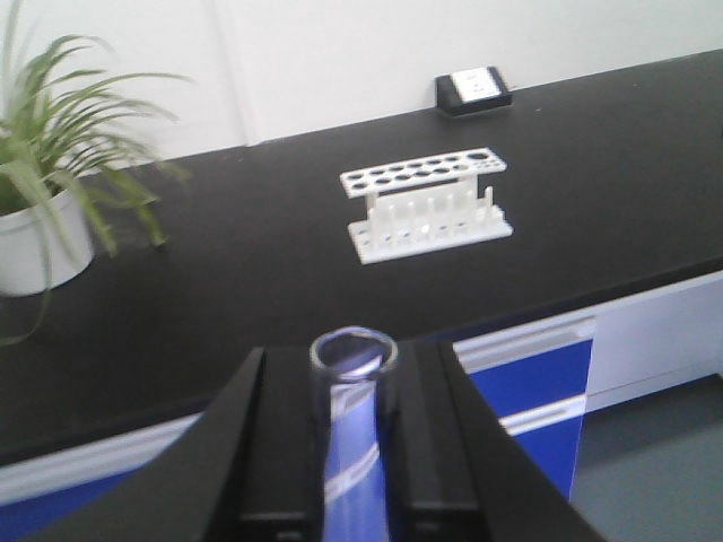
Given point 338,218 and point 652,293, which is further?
point 338,218

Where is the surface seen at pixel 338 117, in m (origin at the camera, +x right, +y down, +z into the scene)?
(-0.027, -0.283, 1.228)

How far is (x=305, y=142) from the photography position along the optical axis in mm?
1169

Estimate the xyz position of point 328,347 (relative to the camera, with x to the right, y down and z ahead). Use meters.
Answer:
(-0.004, 0.020, 0.109)

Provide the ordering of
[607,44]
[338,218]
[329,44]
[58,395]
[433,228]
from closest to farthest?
[58,395], [433,228], [338,218], [329,44], [607,44]

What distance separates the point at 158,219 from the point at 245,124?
0.334 m

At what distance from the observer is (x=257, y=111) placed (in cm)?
117.1

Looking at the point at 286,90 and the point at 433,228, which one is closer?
the point at 433,228

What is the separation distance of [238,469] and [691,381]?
1715 mm

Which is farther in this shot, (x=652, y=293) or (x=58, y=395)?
(x=652, y=293)

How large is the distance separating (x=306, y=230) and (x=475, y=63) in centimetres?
66.2

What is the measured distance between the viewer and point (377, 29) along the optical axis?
116.1cm

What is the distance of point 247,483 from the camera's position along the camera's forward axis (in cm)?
8.0

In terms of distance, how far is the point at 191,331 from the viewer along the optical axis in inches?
26.12

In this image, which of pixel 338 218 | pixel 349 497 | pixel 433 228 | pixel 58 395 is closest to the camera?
pixel 349 497

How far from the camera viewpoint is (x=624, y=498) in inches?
48.59

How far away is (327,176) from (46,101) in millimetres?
453

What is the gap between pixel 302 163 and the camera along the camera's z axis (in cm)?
107.4

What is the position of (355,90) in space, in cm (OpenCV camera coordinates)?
(1.1, -33.8, 121.0)

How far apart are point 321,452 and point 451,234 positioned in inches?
27.36

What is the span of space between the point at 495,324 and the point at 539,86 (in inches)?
34.53

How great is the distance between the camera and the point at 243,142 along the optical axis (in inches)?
47.08

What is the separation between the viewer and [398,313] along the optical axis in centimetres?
65.1
